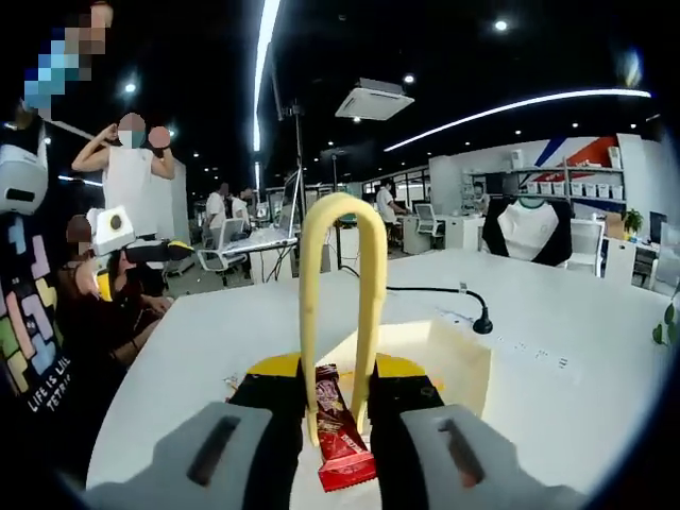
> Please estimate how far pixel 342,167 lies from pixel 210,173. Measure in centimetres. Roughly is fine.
451
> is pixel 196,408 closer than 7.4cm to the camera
nope
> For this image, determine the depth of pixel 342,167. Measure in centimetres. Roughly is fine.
197
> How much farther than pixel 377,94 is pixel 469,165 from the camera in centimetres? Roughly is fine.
220
